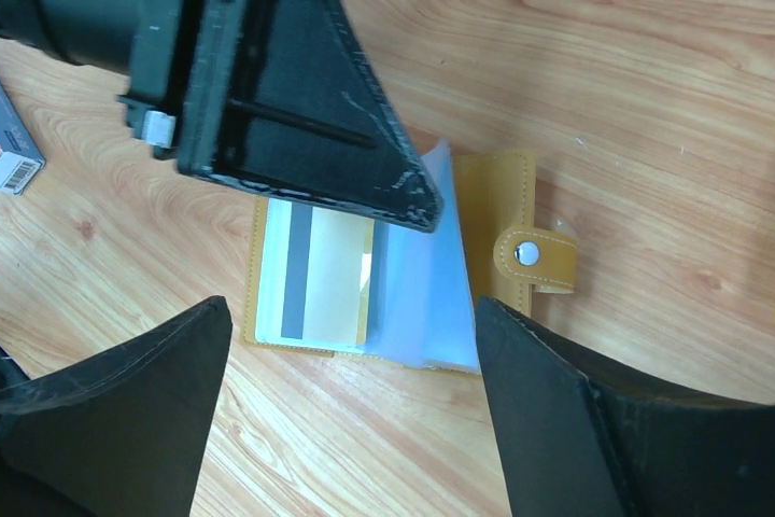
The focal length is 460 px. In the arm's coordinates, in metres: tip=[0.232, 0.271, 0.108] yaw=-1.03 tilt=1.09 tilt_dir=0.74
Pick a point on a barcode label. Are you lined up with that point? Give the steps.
Barcode label: at (20, 175)
Where the gripper would land if it went straight down: (399, 320)
Offset right in the picture: about -0.300 m
Offset up in the picture: about 0.118 m
Picture right, in the arm's axes = (cos(yaw), sin(yaw)) = (cos(-1.03), sin(-1.03)) = (0.515, -0.857)
Picture up, in the arm's axes = (-sin(yaw), cos(yaw)) = (0.857, 0.515)
Move = offset right * picture right + offset up * picture up = -0.300 * (0.515, -0.857) + 0.118 * (0.857, 0.515) = (-0.053, 0.318) m
New position = tip + move = (0.232, 0.271) + (-0.053, 0.318) = (0.179, 0.589) m
Length of the move = sqrt((-0.053)^2 + 0.318^2) = 0.322 m
Lined up (within 0.02 m)? 0.322 >= 0.02, so no
